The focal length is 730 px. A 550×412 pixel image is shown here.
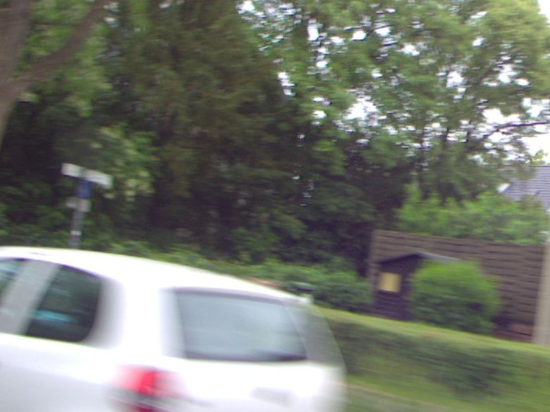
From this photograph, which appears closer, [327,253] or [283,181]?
[283,181]

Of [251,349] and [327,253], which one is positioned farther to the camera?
[327,253]

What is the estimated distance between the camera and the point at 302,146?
84.3 feet

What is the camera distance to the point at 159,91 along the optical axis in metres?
19.9

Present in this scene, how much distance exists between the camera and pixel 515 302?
56.1 feet

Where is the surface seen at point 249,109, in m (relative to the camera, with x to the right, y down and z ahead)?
(-0.63, -2.64, 22.03)

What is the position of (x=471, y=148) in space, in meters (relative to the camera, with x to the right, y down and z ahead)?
(8.21, -2.42, 30.13)

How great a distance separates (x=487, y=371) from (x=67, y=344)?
6624mm

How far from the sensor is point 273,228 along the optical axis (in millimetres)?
24302

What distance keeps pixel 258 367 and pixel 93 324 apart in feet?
2.99

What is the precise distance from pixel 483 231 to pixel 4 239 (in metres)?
12.5

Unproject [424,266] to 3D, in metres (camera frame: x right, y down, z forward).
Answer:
(3.08, 1.19, 14.91)

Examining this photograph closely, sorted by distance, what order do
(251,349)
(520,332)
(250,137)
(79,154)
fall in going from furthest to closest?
1. (250,137)
2. (79,154)
3. (520,332)
4. (251,349)

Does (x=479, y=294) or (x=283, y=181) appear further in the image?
(x=283, y=181)

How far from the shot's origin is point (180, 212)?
2137 cm

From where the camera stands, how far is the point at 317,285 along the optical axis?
18.0 metres

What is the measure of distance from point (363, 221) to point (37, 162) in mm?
10483

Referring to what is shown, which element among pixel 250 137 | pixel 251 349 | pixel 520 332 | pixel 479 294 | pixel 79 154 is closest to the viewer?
pixel 251 349

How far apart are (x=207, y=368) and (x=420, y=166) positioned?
25.3 meters

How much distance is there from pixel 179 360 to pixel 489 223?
18915mm

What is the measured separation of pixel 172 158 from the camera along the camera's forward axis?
1952 cm

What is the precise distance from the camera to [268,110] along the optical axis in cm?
2195

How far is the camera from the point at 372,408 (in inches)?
241
